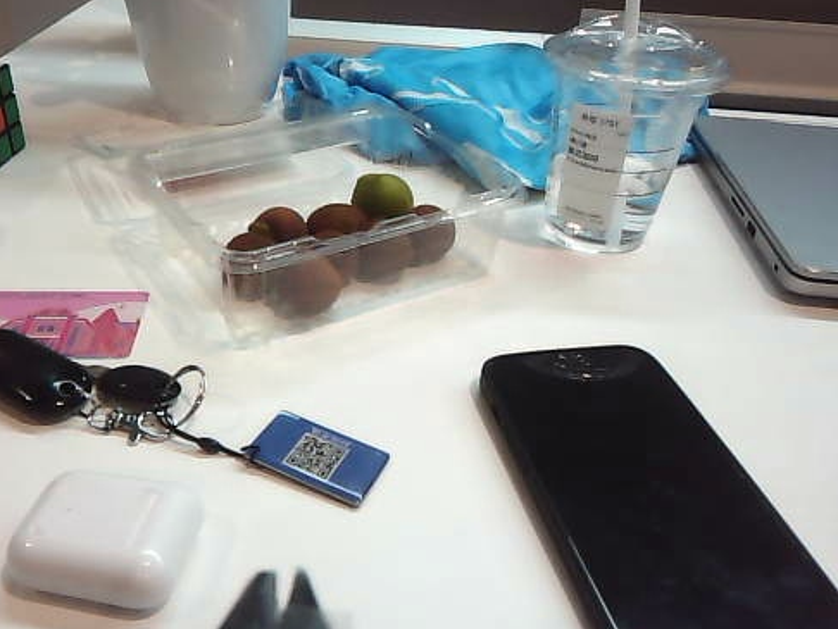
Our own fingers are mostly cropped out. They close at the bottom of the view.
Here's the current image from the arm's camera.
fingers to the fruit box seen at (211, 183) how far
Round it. Approximately 0.42 m.
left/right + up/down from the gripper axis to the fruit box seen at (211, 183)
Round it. 0.09 m to the left, then 0.10 m down.
